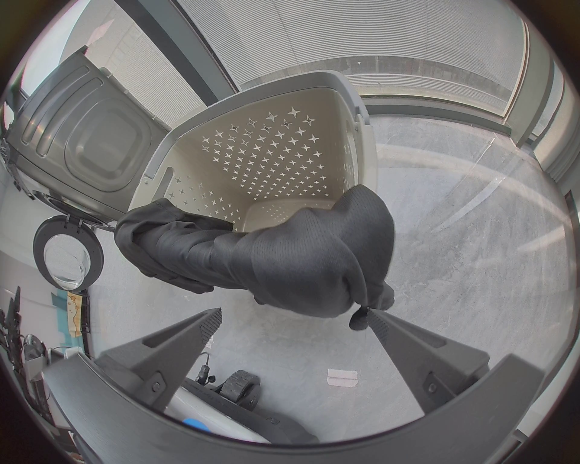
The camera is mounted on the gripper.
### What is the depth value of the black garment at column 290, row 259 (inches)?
3.0in

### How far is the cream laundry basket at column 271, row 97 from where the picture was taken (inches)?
7.8in

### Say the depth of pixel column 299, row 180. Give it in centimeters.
40.2cm

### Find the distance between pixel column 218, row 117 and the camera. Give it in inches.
9.4in

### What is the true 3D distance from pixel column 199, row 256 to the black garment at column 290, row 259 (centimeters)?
12.1cm

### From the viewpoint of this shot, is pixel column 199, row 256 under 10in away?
Yes

